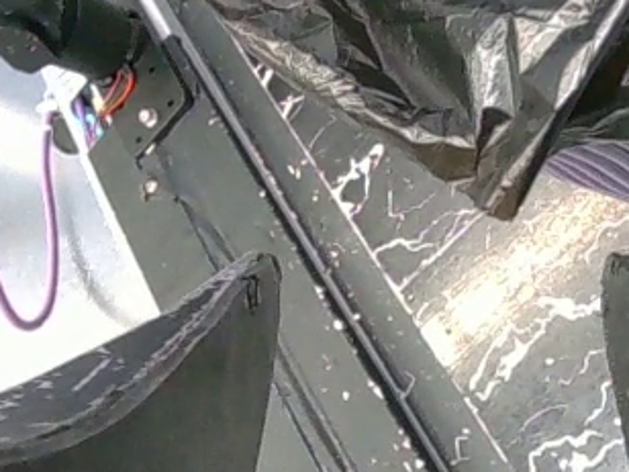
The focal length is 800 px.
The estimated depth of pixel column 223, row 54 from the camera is 24.4 in.
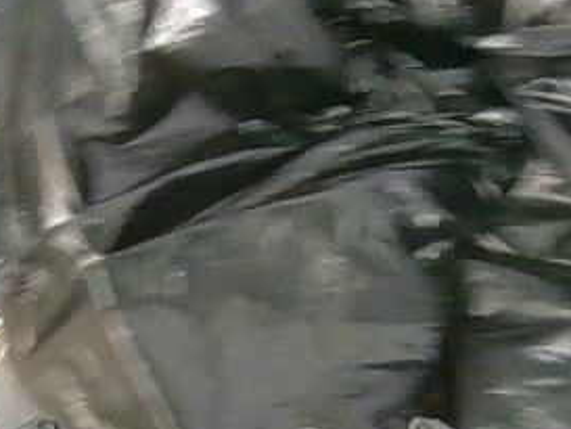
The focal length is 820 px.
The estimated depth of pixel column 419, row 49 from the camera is 11.1 in.
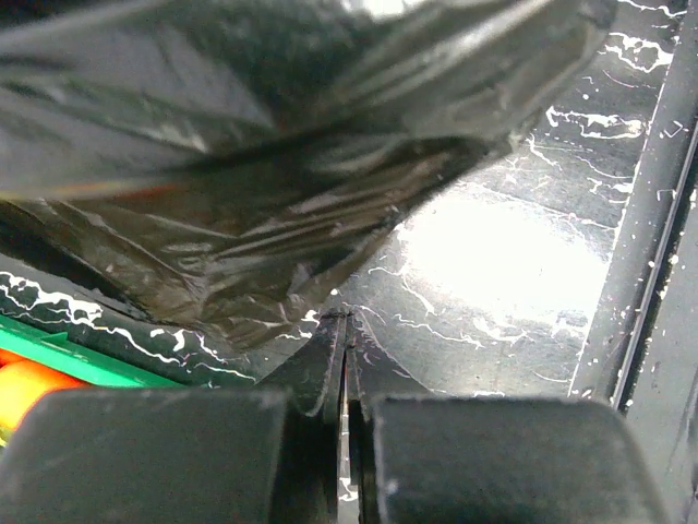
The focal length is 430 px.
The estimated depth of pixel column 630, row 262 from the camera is 12.8 in.
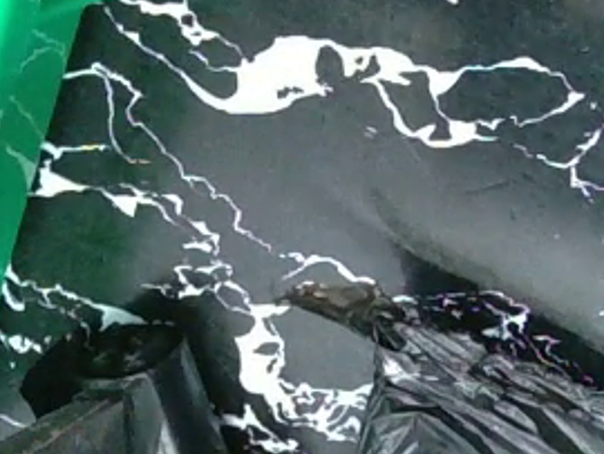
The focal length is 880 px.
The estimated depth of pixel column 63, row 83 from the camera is 8.8 in.
